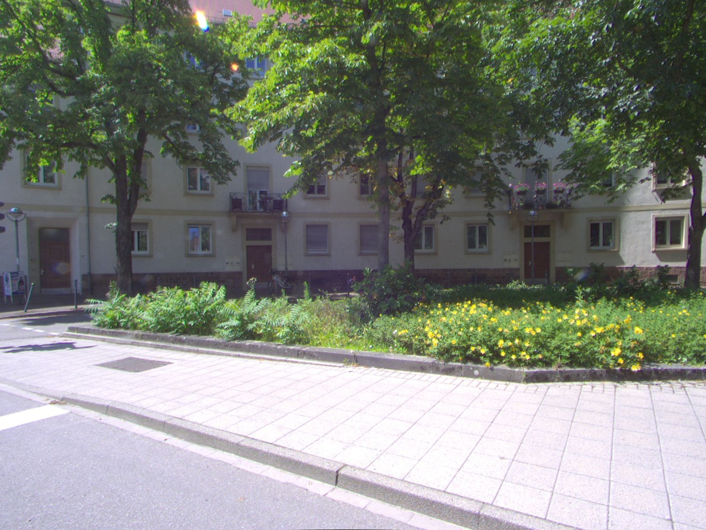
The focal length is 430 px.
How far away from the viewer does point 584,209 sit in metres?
23.4

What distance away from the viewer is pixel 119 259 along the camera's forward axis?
1783cm

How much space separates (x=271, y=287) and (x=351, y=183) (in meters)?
6.27

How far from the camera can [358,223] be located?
2426 cm

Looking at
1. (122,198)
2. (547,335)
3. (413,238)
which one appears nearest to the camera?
(547,335)

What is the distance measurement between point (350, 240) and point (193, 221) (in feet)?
27.5

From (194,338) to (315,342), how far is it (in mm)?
2411

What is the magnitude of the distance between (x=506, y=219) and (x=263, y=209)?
43.5ft

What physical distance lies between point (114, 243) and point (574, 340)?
21274 millimetres

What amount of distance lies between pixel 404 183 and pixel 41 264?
684 inches

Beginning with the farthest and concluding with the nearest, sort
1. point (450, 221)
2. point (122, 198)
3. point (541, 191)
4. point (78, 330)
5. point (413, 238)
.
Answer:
point (450, 221) → point (541, 191) → point (413, 238) → point (122, 198) → point (78, 330)

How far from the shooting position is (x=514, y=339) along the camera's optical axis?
17.1 feet

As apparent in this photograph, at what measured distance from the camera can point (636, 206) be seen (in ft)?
74.5

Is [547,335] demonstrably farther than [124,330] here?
No

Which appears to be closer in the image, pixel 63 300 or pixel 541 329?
pixel 541 329

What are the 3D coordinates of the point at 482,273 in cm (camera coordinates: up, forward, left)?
(-44, 2426, -721)

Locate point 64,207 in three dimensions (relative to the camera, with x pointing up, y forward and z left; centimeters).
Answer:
(256, 1984, 1337)

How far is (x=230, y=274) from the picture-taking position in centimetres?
2280

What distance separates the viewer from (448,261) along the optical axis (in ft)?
80.2

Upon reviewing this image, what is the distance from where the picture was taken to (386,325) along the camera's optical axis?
6541mm

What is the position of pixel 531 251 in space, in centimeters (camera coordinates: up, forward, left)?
(68, 2417, -988)

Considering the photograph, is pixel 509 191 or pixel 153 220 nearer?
pixel 153 220

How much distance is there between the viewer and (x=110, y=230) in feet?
68.0
